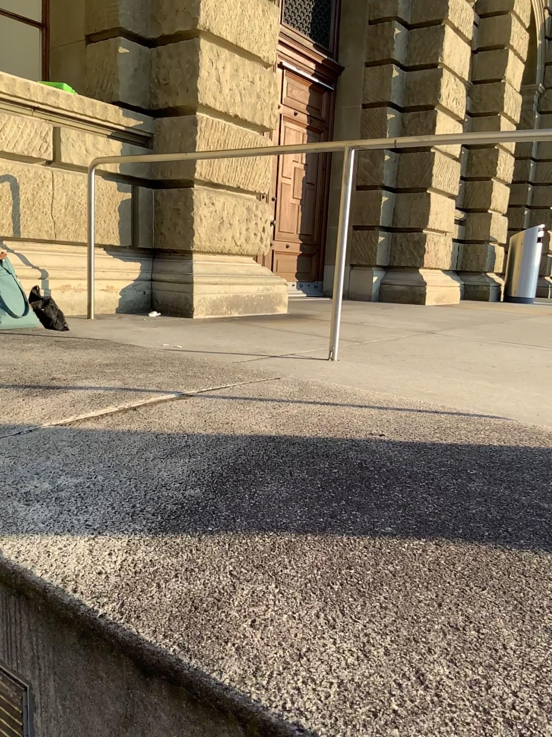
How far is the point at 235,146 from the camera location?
15.9 ft

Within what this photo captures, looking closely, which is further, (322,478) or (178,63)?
(178,63)

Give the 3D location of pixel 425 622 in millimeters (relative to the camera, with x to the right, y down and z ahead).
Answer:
(180, 312, 729)

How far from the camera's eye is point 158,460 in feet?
4.02

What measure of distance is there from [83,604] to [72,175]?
3888 mm

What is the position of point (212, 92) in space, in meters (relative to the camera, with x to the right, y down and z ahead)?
(-0.46, -2.00, 4.55)

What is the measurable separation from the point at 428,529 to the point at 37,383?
132cm

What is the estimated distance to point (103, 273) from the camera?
4.35 meters

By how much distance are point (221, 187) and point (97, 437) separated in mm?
3711

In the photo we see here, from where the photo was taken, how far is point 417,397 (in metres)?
2.08

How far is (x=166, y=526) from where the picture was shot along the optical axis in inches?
37.5

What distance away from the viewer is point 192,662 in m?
0.65

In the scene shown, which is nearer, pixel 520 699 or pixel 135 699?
pixel 520 699

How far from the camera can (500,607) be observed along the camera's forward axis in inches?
30.1

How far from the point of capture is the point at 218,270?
466 centimetres

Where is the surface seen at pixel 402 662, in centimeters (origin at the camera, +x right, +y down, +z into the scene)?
(14, 32, 66)

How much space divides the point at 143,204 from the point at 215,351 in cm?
238

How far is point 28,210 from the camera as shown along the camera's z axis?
384cm

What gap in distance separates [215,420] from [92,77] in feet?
13.1

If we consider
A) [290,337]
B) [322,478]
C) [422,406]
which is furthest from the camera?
[290,337]

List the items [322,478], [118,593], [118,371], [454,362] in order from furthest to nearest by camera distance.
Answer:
[454,362] → [118,371] → [322,478] → [118,593]

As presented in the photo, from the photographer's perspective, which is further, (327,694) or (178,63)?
(178,63)

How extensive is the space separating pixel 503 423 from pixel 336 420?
513 mm
